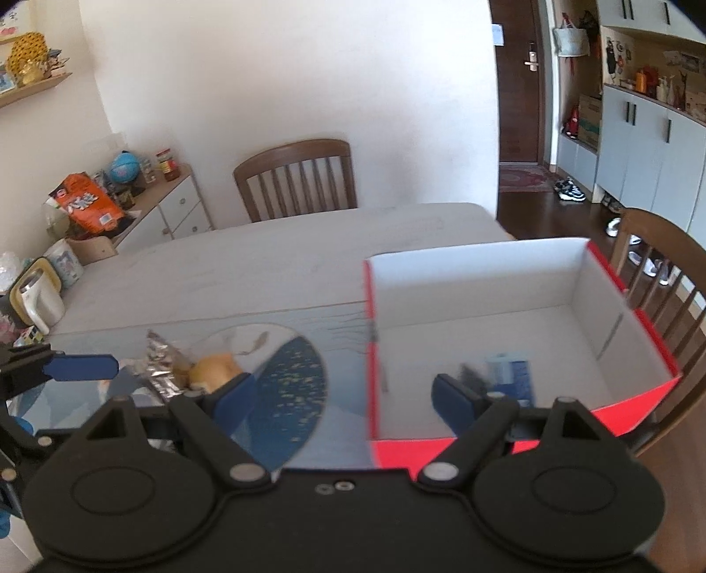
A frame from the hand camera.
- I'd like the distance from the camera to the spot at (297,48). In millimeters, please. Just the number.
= 919
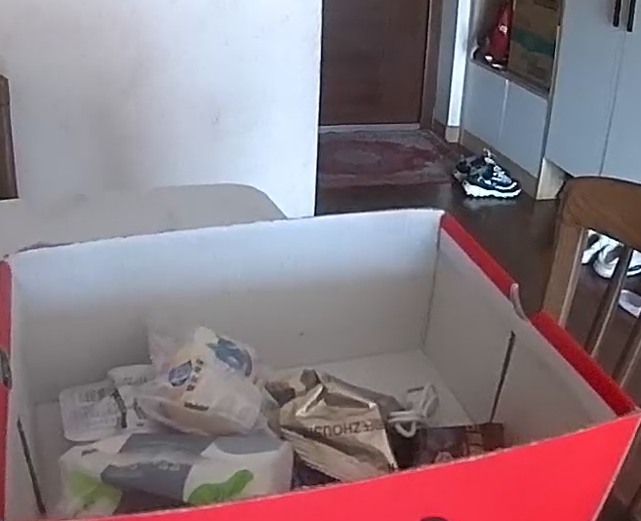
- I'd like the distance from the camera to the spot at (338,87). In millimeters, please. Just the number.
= 3212
